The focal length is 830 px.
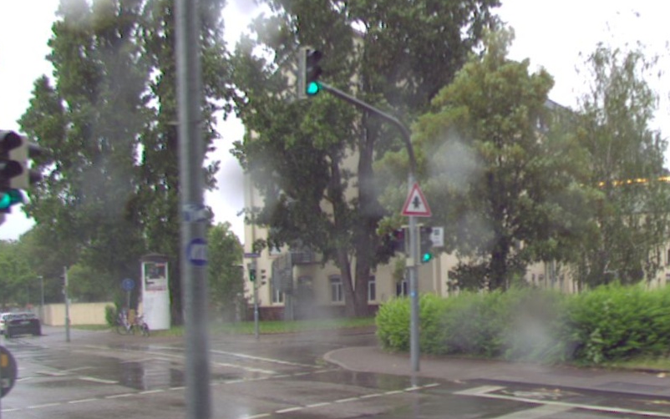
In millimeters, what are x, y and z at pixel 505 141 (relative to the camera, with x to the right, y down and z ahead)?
(6044, -2358, 29317)

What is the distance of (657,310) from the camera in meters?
15.7

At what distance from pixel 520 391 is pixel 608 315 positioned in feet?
8.98

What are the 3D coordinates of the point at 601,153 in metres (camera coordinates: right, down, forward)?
(11.64, -2.43, 35.56)

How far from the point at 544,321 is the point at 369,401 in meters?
6.08

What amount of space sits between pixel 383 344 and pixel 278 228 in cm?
3215

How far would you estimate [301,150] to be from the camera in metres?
47.8

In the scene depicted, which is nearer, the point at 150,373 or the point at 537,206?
the point at 537,206

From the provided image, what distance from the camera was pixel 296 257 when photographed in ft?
208

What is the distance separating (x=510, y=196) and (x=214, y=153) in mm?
30579

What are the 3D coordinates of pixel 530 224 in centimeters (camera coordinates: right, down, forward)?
(659, 43, 2769)

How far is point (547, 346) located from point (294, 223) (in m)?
38.0

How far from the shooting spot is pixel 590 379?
1413 cm

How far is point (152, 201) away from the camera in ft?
169

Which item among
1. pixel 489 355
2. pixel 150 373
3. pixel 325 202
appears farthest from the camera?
pixel 325 202

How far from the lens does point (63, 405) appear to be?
45.2 feet

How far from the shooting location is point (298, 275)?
65.3 m

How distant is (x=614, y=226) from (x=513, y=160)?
11.2 meters

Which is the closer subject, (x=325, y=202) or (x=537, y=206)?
(x=537, y=206)

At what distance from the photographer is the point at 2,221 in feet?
29.7

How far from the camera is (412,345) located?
69.2 ft

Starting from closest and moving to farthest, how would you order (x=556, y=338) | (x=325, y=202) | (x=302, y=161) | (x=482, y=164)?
1. (x=556, y=338)
2. (x=482, y=164)
3. (x=302, y=161)
4. (x=325, y=202)
